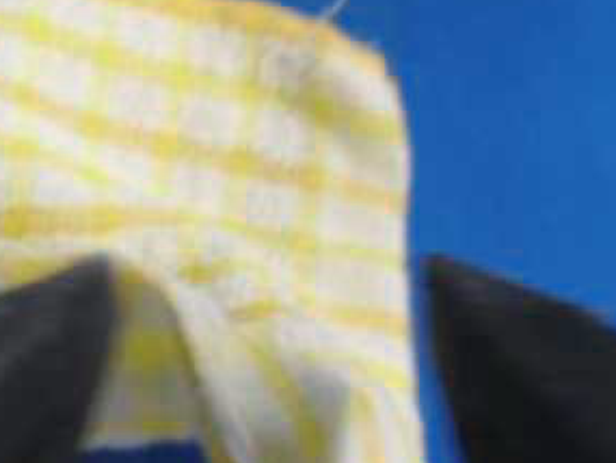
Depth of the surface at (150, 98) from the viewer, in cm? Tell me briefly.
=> About 23.7 cm from the camera.
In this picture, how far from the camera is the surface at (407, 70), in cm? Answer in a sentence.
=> The camera is 25.6 cm from the surface at (407, 70).
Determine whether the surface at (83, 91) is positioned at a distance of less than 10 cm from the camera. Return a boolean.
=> false
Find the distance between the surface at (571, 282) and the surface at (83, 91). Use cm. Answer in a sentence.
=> It's about 9.4 cm.
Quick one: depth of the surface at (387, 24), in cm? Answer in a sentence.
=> The camera is 25.8 cm from the surface at (387, 24).
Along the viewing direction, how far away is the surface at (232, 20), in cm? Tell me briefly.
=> 24.6 cm, roughly.
